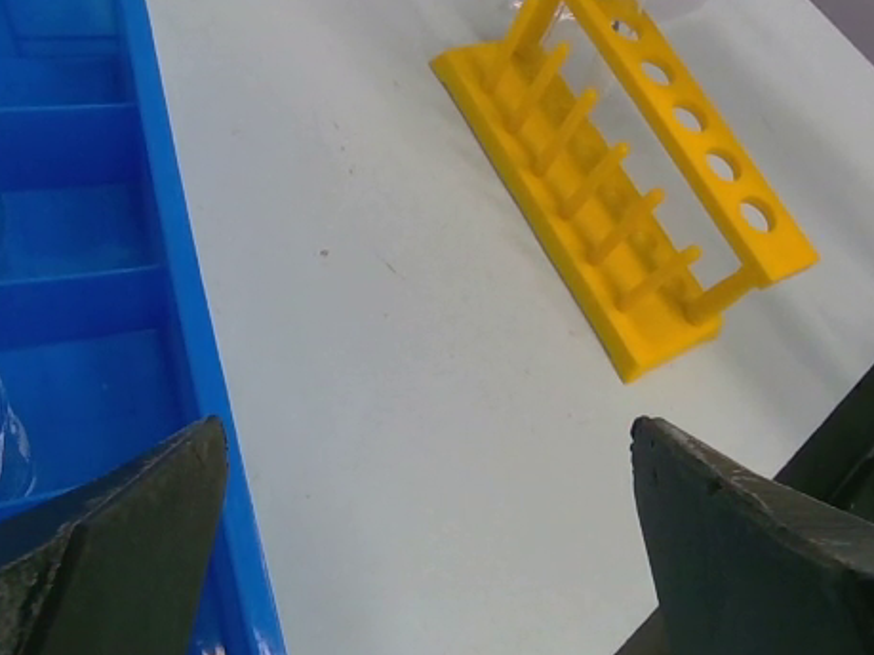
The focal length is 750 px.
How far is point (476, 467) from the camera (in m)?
0.369
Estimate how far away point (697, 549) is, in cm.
11.1
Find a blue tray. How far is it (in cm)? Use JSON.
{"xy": [96, 330], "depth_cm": 32.2}
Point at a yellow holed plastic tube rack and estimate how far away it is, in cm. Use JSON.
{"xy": [638, 292], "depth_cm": 41.0}
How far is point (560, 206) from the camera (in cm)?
43.9
